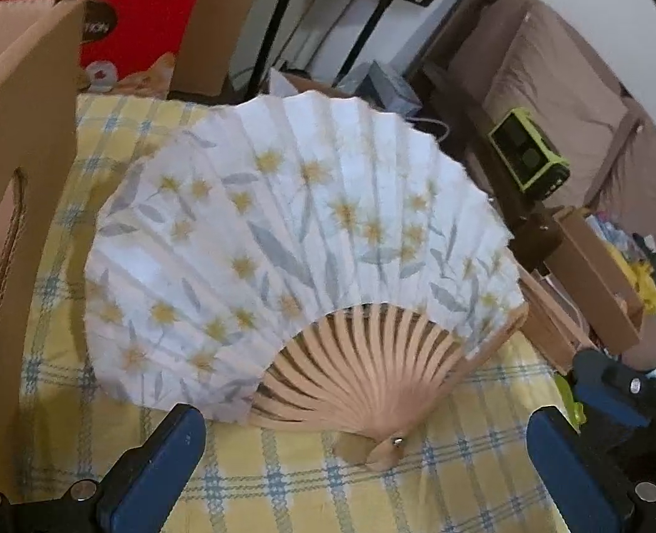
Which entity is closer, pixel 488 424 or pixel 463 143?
pixel 488 424

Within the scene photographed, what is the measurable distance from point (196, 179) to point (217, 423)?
0.376ft

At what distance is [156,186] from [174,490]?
0.137 meters

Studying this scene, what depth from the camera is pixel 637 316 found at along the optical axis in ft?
2.496

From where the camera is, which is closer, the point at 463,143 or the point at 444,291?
the point at 444,291

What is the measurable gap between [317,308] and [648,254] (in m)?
1.412

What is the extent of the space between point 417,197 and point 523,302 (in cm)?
10.6

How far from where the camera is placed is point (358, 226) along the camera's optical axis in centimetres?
19.9

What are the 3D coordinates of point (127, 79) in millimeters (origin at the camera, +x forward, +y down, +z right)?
(479, -286, -307)

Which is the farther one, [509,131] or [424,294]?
[509,131]

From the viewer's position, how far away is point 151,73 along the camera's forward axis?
1.595 ft

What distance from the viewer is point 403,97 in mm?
852

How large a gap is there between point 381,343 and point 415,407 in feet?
0.126

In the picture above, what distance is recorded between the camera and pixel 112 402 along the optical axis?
0.468ft

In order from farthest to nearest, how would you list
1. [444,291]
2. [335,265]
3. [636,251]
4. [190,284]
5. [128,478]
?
[636,251] → [444,291] → [335,265] → [190,284] → [128,478]

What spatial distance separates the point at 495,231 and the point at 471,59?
0.846 m

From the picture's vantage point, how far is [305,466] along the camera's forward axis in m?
0.162

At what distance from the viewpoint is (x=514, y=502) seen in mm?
188

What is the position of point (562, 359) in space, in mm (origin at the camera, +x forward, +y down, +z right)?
(281, 78, 202)

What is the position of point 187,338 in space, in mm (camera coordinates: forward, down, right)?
(159, 30, -62)

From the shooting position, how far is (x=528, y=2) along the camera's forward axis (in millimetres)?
712

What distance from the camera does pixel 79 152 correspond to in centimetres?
21.5

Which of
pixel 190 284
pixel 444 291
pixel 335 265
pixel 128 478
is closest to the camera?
pixel 128 478
